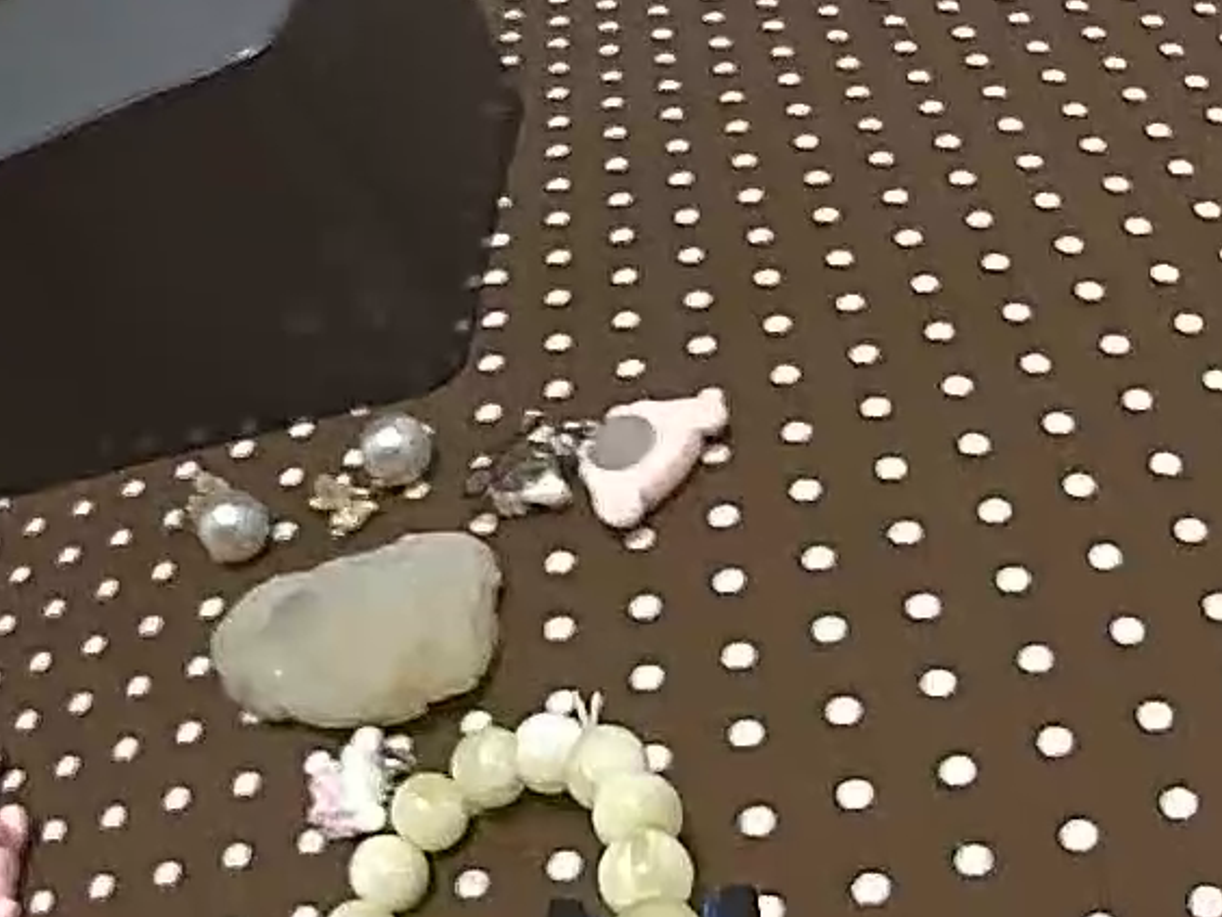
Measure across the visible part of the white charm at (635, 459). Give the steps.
Real size: about 2.2 cm
Edge pixels: (592, 504), (697, 395)
Size in pixels = sqrt((697 - 592)^2 + (504 - 395)^2) = 151 px
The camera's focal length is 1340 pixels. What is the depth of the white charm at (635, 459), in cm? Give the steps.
Distance = focal length * real size / size in pixels = 1340 * 2.2 / 151 = 19.5 cm
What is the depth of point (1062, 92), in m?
0.22
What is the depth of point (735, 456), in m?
0.19
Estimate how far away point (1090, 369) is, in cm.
18.0
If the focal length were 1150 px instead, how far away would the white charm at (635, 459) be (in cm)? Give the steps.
Distance = focal length * real size / size in pixels = 1150 * 2.2 / 151 = 16.8 cm
